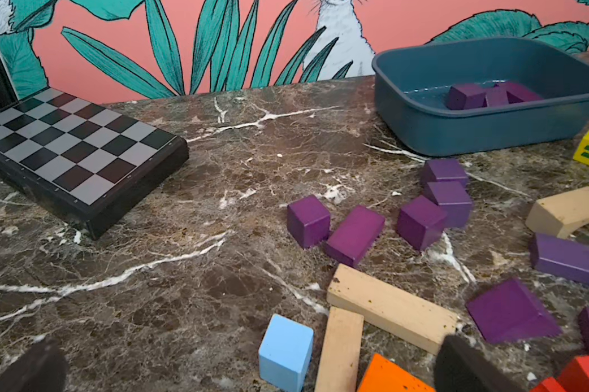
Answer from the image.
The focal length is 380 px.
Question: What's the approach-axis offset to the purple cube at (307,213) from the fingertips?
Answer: 21.6 centimeters

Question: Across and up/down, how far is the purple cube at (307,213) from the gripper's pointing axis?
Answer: 5.5 centimeters to the right; 12.1 centimeters down

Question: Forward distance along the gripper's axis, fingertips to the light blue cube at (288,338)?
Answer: 10.6 centimeters

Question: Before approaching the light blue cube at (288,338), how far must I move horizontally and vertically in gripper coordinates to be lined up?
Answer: 2.7 centimeters to the right; 13.4 centimeters down

